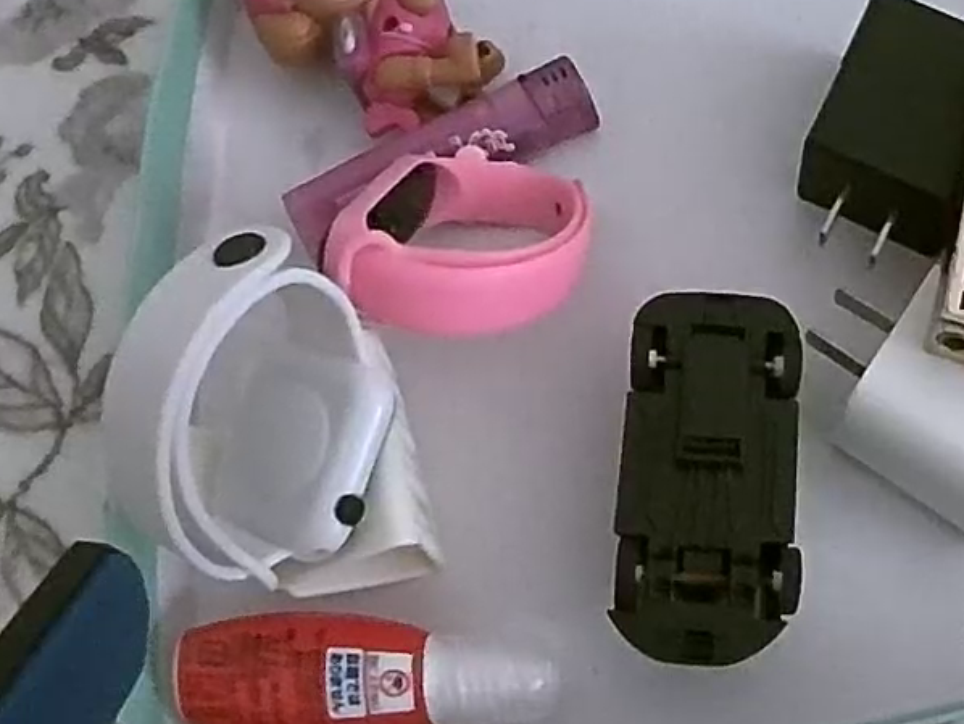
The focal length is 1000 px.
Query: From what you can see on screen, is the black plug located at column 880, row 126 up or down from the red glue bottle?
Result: Up.
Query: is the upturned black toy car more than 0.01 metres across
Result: Yes.
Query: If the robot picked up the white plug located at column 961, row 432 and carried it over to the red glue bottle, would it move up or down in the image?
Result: Down.
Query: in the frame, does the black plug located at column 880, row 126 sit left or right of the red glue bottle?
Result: Right.
